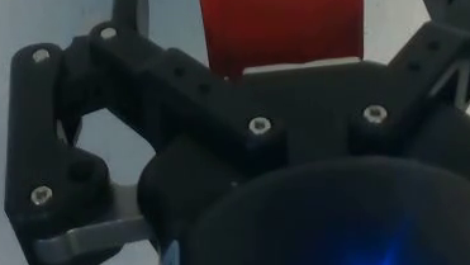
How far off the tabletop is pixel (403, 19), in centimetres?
0.0
